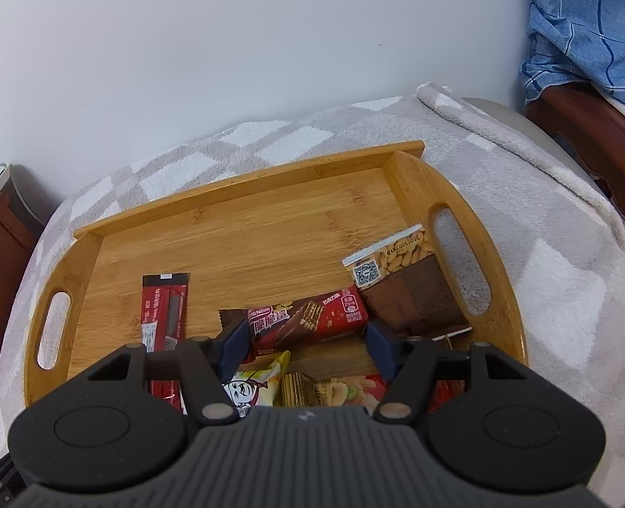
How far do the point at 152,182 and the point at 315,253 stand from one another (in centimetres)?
26.7

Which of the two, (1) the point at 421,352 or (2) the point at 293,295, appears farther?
(2) the point at 293,295

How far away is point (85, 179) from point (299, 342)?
0.537 metres

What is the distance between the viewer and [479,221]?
166 millimetres

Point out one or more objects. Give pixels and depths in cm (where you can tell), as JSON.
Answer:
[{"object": "long red stick pack", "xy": [164, 309], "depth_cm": 19.2}, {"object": "blue checked cloth", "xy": [585, 35]}, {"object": "bamboo tray", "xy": [246, 235], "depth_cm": 23.7}, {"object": "blanket", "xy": [548, 252], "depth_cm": 19.0}, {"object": "brown peanut bag", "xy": [405, 284], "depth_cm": 17.3}]

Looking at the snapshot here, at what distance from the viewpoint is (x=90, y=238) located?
0.266m

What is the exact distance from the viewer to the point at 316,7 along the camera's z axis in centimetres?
30.4

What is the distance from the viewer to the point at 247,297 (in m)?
0.204

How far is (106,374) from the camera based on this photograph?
0.068 metres

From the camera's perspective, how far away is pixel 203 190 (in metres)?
0.261

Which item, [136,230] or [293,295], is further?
[136,230]

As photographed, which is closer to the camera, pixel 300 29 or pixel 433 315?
pixel 433 315

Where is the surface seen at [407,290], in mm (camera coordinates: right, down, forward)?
(55, 21, 170)

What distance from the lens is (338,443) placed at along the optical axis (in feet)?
0.158

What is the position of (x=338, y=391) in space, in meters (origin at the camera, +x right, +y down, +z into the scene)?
(0.012, 0.061, 0.127)

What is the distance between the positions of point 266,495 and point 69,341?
0.888ft

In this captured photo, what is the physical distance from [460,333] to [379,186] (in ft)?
0.464

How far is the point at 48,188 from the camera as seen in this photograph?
43.2cm
